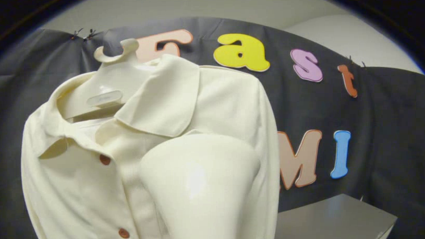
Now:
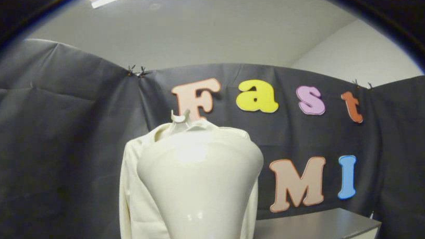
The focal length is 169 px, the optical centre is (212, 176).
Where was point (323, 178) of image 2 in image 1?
[318, 155]
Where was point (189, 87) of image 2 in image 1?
[148, 40]
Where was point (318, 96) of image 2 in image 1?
[315, 62]
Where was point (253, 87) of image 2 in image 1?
[238, 42]
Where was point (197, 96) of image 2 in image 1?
[158, 48]
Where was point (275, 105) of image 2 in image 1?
[266, 64]
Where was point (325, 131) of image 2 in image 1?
[322, 101]
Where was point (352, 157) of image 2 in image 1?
[347, 133]
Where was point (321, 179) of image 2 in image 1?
[316, 156]
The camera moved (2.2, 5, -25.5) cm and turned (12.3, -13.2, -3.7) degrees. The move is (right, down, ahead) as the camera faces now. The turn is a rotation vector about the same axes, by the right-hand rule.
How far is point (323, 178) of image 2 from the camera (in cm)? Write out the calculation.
Match in image 1: (318, 155)
Lens distortion: too large to triangulate
Depth by eye ~ 80.3 cm
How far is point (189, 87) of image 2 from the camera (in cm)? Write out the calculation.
Match in image 1: (148, 40)
Lens distortion: too large to triangulate
Depth by eye ~ 79.5 cm
